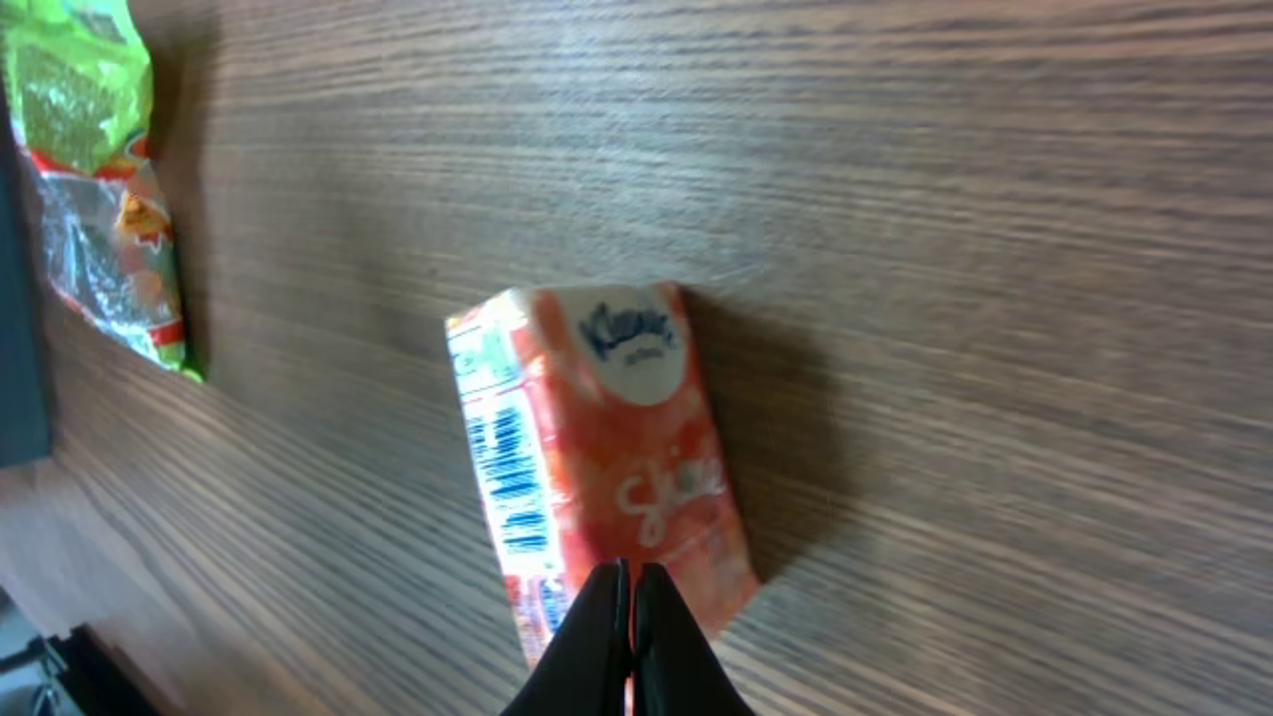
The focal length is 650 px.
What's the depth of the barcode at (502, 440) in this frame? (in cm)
Roughly 11.0 centimetres from the viewpoint.

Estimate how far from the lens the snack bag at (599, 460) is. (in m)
About 0.109 metres.

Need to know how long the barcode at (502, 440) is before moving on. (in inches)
1.0 inches or so.

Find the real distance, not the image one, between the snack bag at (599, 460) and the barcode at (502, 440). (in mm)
Estimated: 17 millimetres.

